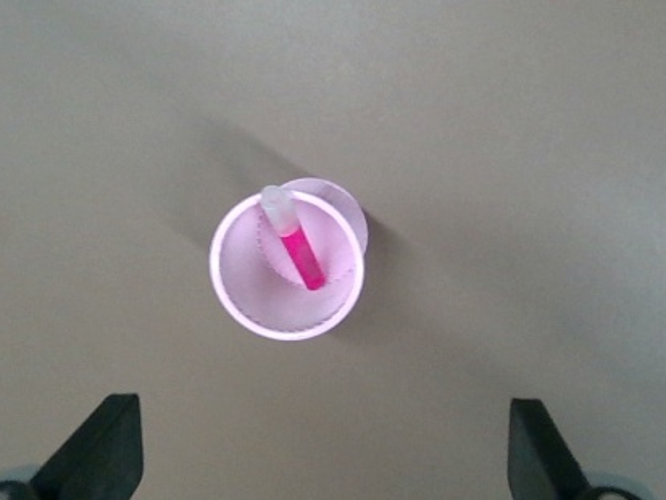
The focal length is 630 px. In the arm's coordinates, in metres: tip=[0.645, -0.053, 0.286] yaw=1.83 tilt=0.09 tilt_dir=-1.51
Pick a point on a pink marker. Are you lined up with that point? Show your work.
Pink marker: at (274, 200)
Spot straight below the gripper: (384, 255)
Error right in the image ≈ -0.053 m
Error up in the image ≈ 0.049 m
Image right, in the arm's axes = (cos(yaw), sin(yaw)) = (cos(1.83), sin(1.83)) = (-0.256, 0.967)
Image up, in the arm's axes = (-sin(yaw), cos(yaw)) = (-0.967, -0.256)
Move = error right × image right + error up × image up = -0.053 × (-0.256, 0.967) + 0.049 × (-0.967, -0.256) = (-0.034, -0.064) m
Goal = tip + move = (0.645, -0.053) + (-0.034, -0.064) = (0.611, -0.117) m
Length of the move = √((-0.034)² + (-0.064)²) = 0.072 m
Lined up (within 0.02 m)? 0.072 ≥ 0.02, so no
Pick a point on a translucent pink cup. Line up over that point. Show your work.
Translucent pink cup: at (257, 281)
Spot straight below the gripper: (384, 255)
Error right in the image ≈ -0.085 m
Error up in the image ≈ -0.011 m
Image right, in the arm's axes = (cos(yaw), sin(yaw)) = (cos(1.83), sin(1.83)) = (-0.256, 0.967)
Image up, in the arm's axes = (-sin(yaw), cos(yaw)) = (-0.967, -0.256)
Move = error right × image right + error up × image up = -0.085 × (-0.256, 0.967) + (-0.011) × (-0.967, -0.256) = (0.032, -0.079) m
Goal = tip + move = (0.645, -0.053) + (0.032, -0.079) = (0.677, -0.132) m
Length of the move = √(0.032² + (-0.079)²) = 0.085 m
Lined up before moving (within 0.02 m)? 0.085 ≥ 0.02, so no
